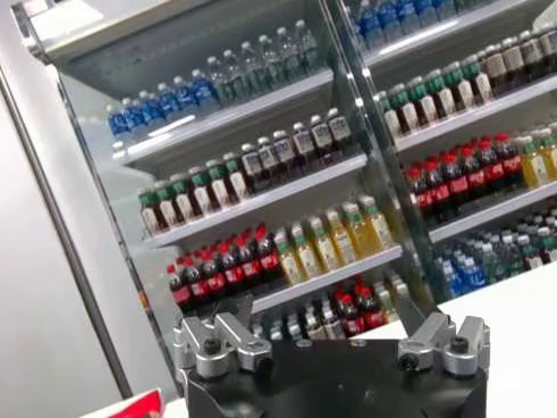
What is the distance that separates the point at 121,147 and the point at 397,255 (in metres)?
1.104

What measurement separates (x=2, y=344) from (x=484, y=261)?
8.055 ft

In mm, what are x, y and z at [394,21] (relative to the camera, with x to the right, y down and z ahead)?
(429, -694, 1364)

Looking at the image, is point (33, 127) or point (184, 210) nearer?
point (184, 210)

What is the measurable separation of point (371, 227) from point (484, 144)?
0.522 metres

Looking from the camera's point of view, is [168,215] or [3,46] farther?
[3,46]

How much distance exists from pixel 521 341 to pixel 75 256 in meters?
2.148

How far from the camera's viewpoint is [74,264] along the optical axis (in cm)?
205.2

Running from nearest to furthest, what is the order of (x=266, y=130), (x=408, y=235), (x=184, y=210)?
(x=408, y=235)
(x=184, y=210)
(x=266, y=130)

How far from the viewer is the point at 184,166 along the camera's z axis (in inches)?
67.61

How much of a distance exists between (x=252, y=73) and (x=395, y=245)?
2.693 feet

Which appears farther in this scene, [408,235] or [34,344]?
[34,344]

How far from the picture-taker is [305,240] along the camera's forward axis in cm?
138.0

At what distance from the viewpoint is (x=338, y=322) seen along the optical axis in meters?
1.350

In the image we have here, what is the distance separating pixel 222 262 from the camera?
139.9 cm

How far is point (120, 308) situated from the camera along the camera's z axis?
2.065 meters

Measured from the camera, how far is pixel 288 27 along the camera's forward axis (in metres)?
1.444

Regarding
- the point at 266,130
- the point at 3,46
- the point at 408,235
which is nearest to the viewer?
the point at 408,235

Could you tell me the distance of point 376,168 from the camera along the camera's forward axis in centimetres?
129.3

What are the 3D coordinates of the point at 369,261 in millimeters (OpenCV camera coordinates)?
(328, 190, 1328)

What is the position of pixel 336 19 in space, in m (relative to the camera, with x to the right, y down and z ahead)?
(0.198, -0.642, 1.268)

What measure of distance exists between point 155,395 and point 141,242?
0.894m

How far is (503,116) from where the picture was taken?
161.2cm
